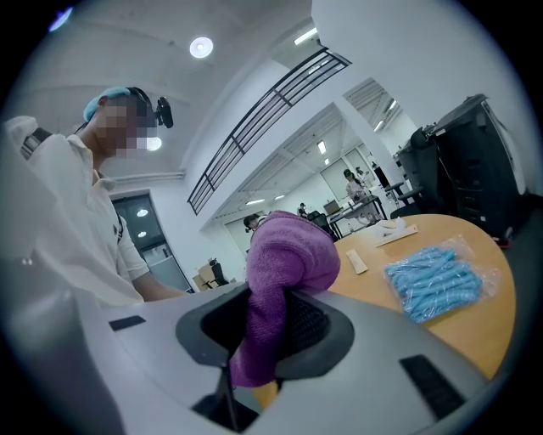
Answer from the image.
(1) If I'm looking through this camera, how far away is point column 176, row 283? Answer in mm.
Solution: 3145
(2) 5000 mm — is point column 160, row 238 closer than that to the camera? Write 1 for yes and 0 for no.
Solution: 1
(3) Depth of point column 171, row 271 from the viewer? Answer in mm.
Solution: 3214
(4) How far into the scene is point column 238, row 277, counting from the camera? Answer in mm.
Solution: 4481
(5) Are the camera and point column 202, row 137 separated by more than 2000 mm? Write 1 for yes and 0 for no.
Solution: 1
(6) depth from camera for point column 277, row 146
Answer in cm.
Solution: 234.7
